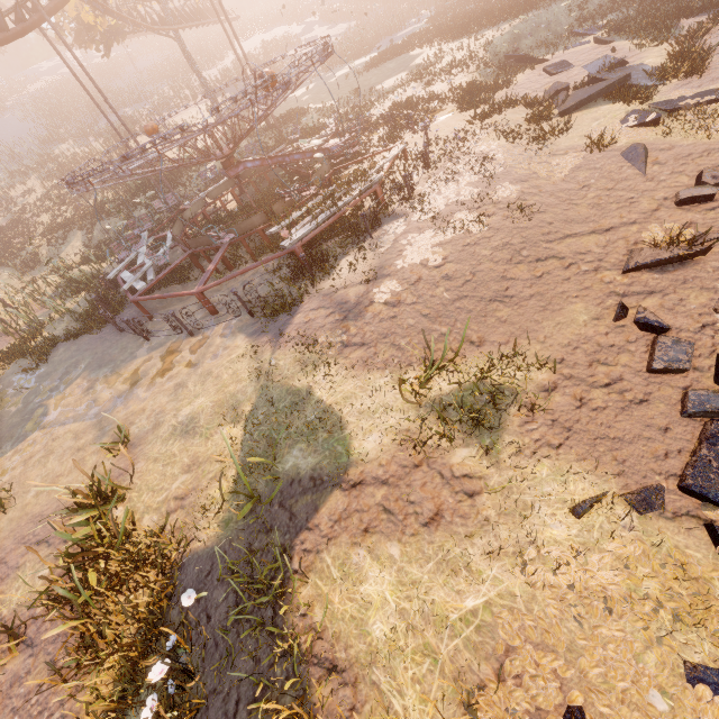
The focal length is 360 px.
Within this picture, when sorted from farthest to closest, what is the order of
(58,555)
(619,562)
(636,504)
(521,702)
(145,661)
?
1. (58,555)
2. (145,661)
3. (636,504)
4. (619,562)
5. (521,702)

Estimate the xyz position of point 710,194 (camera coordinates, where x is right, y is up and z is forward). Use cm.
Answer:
(660, 309, 676)

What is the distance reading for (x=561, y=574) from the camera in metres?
3.70

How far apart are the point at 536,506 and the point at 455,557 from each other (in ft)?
3.90

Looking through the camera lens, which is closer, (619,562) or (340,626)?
(619,562)

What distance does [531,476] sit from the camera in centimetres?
470

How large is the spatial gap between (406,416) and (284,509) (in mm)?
2388

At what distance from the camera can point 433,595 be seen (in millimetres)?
4020

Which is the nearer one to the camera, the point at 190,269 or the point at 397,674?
the point at 397,674

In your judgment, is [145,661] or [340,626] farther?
[145,661]

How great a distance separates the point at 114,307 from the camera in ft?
46.2

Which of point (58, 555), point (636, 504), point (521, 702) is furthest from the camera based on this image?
point (58, 555)

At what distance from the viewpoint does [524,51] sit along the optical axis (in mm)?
17953

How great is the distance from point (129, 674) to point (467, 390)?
6.07 metres

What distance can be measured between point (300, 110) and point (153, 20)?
1423cm

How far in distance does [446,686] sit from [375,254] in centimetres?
829

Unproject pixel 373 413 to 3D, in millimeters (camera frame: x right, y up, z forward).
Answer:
(240, -933, 6156)

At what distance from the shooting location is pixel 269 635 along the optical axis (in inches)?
171

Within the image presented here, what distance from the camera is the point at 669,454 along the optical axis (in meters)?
4.33

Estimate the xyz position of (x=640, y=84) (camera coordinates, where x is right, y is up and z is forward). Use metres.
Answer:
(8.40, 8.20, 10.73)

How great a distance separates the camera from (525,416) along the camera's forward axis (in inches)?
208

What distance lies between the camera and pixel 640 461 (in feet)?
14.4

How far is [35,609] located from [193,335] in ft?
21.6
